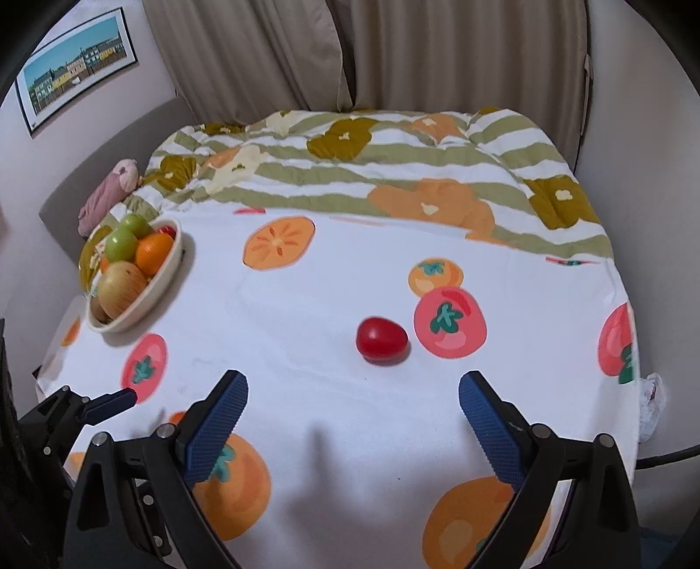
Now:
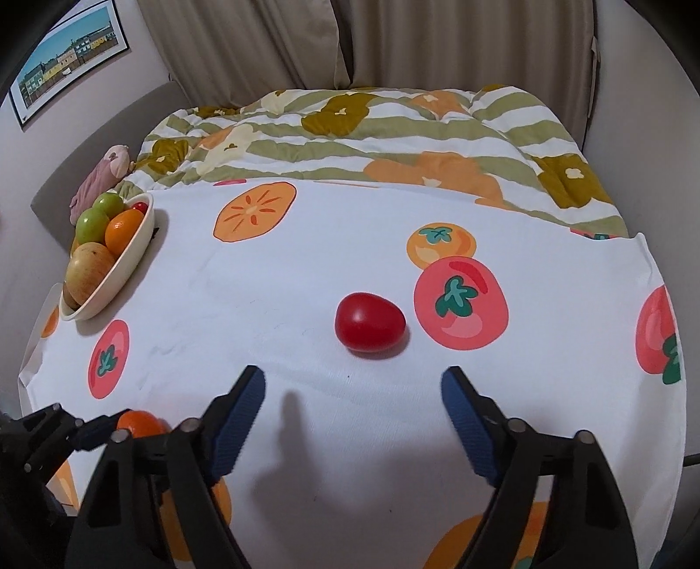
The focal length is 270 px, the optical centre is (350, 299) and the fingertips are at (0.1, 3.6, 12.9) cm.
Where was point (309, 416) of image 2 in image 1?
[335, 412]
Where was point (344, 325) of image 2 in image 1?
[362, 341]
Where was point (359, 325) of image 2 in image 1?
[374, 341]
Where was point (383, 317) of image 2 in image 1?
[391, 335]
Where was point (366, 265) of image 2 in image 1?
[376, 294]
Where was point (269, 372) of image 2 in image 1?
[303, 379]
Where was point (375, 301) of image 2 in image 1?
[385, 322]
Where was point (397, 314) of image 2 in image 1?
[401, 332]
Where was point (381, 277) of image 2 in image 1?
[386, 301]
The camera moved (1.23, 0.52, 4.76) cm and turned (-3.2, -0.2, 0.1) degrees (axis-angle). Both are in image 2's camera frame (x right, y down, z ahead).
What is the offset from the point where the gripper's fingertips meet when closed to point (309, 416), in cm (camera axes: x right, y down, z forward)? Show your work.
Match in image 1: (335, 412)
Lens distortion: too large to triangulate
Depth by eye ≈ 12.9 cm
Right of the camera ≈ -2.2 cm
Down from the camera ≈ 6.0 cm
Offset = (right, down, depth) − fingertips = (-2.2, 6.0, 12.9) − (0.1, 3.6, 12.9) = (-2.3, 2.4, 0.0) cm
Is that point where the fingertips would close? no
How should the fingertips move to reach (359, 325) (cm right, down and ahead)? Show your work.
Match in image 1: (374, 341)
Lens distortion: small
Corrected for the turn = (374, 341) rotated by (3.2, 0.2, -0.1) degrees = (375, 326)
Shift in x = 375 − 359 = 16 px
Pixels from centre = 375 − 350 = 25 px
Depth = (focal length × move right − pixels from centre × move ahead) ÷ shift = (270 × 1.23 − 25 × 4.76) ÷ 16 = (332.1 − 119) ÷ 16 = 213.1 ÷ 16 = 13.3 cm
Right of the camera = (x − centre x) × depth ÷ focal length = (359 − 350) × 13.3 ÷ 270 = 0.4 cm
Down from the camera = (y − centre y) × depth ÷ focal length = (325 − 299) × 13.3 ÷ 270 = 1.3 cm
Offset = (right, down, depth) − fingertips = (0.4, 1.3, 13.3) − (0.1, 3.6, 12.9) = (0.3, -2.3, 0.4) cm
Is that point where the fingertips would close? no
